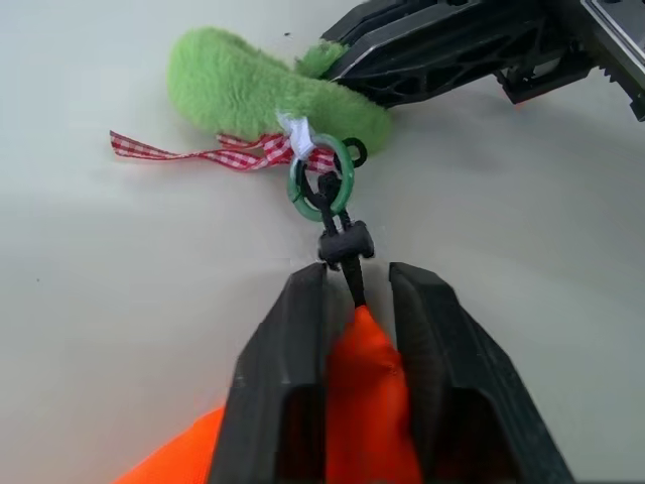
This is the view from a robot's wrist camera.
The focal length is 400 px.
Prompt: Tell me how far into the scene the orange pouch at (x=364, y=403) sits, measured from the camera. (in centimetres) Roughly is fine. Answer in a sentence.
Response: Seen from the camera, the orange pouch at (x=364, y=403) lies at a depth of 8 centimetres.

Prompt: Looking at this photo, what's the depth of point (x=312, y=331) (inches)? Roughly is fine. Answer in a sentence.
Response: Relative to the camera, point (x=312, y=331) sits at a depth of 3 inches.

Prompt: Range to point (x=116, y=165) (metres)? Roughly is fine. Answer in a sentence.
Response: The estimated depth of point (x=116, y=165) from the camera is 0.11 metres.

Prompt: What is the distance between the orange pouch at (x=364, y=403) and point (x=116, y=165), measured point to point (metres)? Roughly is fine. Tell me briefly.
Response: Straight-line distance, the orange pouch at (x=364, y=403) to point (x=116, y=165): 0.09 metres.

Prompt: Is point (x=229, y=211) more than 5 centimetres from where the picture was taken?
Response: Yes

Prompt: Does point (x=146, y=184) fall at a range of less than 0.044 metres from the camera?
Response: No

